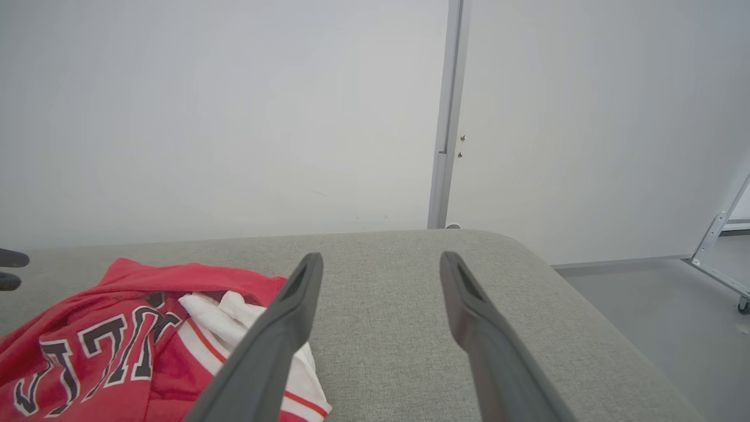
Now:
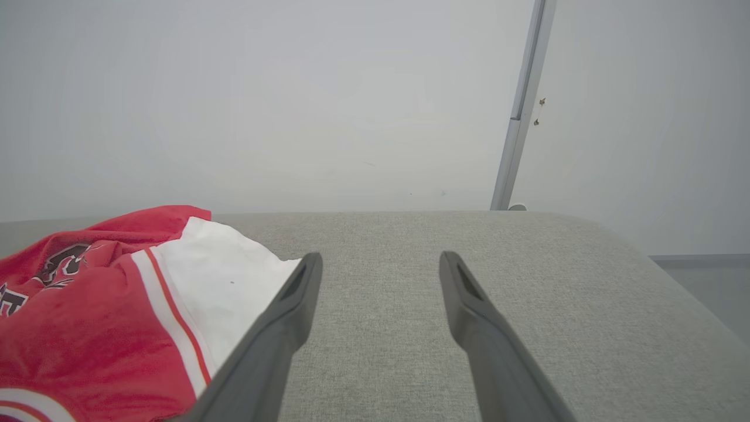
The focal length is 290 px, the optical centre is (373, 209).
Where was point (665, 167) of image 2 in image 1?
[570, 189]
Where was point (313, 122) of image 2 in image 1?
[266, 157]
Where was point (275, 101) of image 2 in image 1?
[231, 139]
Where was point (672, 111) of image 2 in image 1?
[569, 143]
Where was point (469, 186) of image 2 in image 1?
[408, 209]
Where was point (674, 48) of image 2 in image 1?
[563, 94]
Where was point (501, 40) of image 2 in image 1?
[423, 91]
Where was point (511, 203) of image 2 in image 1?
[446, 223]
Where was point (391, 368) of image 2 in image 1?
[321, 352]
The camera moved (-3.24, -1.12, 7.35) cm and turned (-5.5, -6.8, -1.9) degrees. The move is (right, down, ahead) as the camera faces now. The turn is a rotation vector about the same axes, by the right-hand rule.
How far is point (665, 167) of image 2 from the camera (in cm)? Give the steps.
Match in image 1: (570, 189)
Lens distortion: too large to triangulate
Estimated depth ≈ 62.1 cm
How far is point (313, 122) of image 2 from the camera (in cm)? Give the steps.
Match in image 1: (266, 157)
Lens distortion: small
Corrected for the turn = (266, 157) rotated by (5.5, 6.8, 1.9) degrees = (304, 127)
Disparity in x = 304 − 313 = -9 px, too small to triangulate
Estimated depth ≈ 51.6 cm
